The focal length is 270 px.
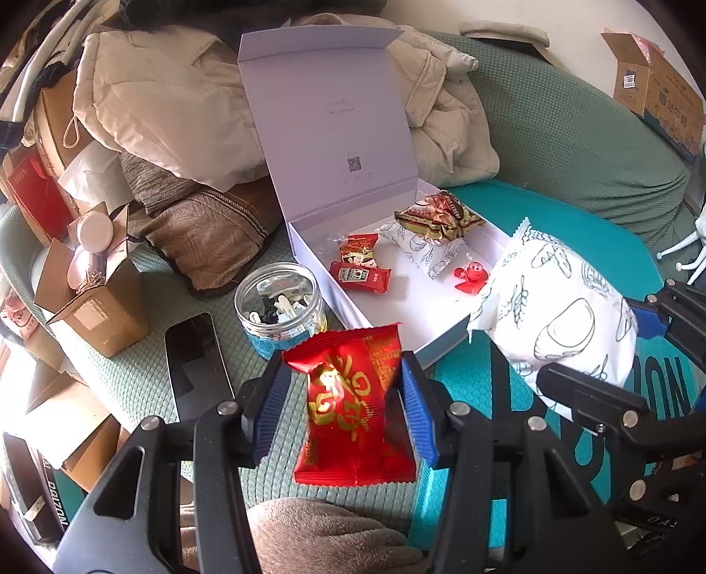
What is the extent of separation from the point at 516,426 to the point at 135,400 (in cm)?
35.4

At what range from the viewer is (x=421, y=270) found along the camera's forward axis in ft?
1.06

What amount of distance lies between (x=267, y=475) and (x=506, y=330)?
227mm

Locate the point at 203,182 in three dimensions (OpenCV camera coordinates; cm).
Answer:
(-17.0, -12.1, 27.8)

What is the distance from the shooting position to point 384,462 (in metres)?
0.09

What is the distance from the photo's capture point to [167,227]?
312 millimetres

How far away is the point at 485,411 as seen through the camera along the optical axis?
22.0 cm

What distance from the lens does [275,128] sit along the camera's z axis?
0.929 ft

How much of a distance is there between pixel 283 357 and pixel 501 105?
0.64 meters

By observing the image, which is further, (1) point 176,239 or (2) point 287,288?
(1) point 176,239

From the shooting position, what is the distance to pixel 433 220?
0.29 m

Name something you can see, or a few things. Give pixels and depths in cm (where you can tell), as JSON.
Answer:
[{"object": "ketchup sachet", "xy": [360, 276], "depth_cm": 31.3}, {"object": "pink-white jar", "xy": [95, 232]}, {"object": "black phone", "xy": [199, 367], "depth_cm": 25.6}, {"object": "open white box", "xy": [441, 340], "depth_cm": 22.7}, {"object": "small red candy packet", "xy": [360, 250], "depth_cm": 33.5}, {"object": "gold-brown packet", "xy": [437, 217], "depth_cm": 28.6}]

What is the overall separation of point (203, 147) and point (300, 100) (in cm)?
13.6

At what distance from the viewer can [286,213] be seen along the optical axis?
12.80 inches

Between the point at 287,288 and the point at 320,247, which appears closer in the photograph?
the point at 287,288

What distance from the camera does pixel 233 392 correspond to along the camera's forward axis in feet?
0.79

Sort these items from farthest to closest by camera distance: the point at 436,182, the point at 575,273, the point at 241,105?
the point at 436,182 → the point at 241,105 → the point at 575,273

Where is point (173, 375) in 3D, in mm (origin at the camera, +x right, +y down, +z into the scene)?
(-190, 103, 246)
